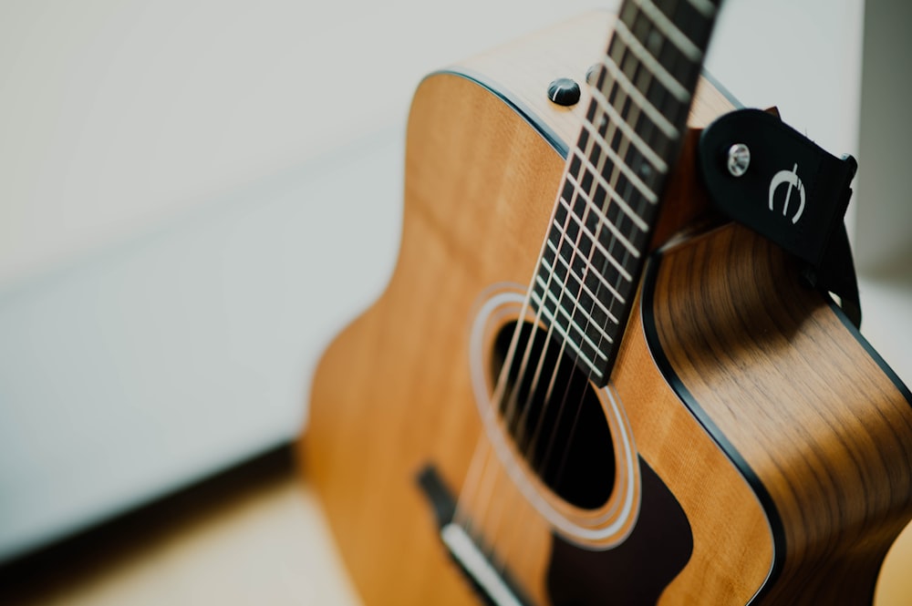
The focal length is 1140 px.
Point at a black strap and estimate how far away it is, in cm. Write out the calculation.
Location: (785, 195)
Edge pixels: (721, 117), (860, 323)
Size in the image = √((860 - 721)² + (323 - 117)²) = 249 px
Real size ≈ 10.4 cm
Depth = focal length · real size / size in the image = 1140 · 10.4 / 249 = 47.6 cm
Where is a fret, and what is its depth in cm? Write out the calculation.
Location: (627, 173)
Edge pixels: (584, 123), (657, 201)
Size in the image = √((657 - 584)² + (201 - 123)²) = 107 px
Real size ≈ 4.4 cm
Depth = focal length · real size / size in the image = 1140 · 4.4 / 107 = 46.9 cm
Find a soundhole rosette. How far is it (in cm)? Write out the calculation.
Location: (516, 444)
Edge pixels: (476, 307), (616, 544)
Size in the image = √((616 - 476)² + (544 - 307)²) = 275 px
Real size ≈ 14.6 cm
Depth = focal length · real size / size in the image = 1140 · 14.6 / 275 = 60.5 cm
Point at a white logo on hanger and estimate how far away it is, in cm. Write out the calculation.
Location: (791, 183)
Edge pixels: (784, 170), (793, 223)
Size in the image = √((793 - 784)² + (223 - 170)²) = 54 px
Real size ≈ 2.2 cm
Depth = focal length · real size / size in the image = 1140 · 2.2 / 54 = 46.4 cm
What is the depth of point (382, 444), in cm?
75.9
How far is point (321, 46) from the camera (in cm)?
72.2
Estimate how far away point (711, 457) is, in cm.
49.2
